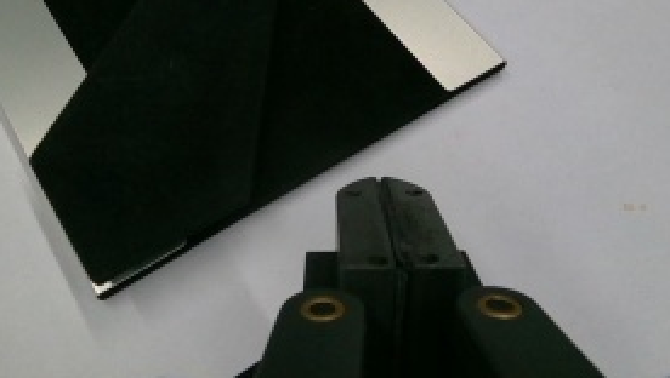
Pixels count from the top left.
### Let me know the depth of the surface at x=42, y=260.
15.7 cm

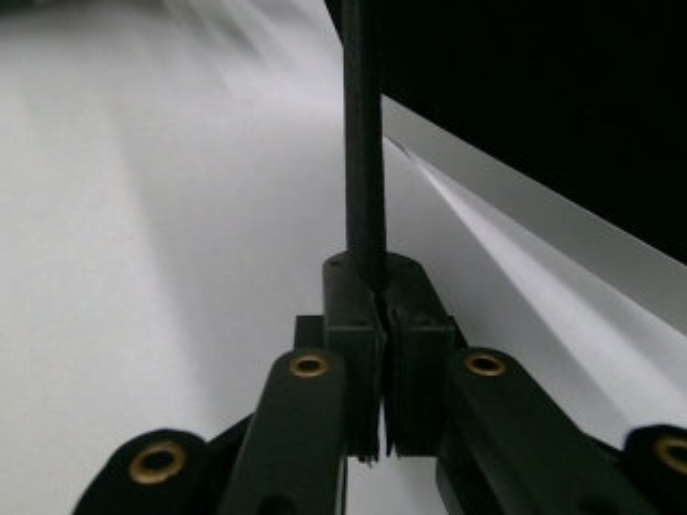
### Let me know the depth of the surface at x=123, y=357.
16.5 cm

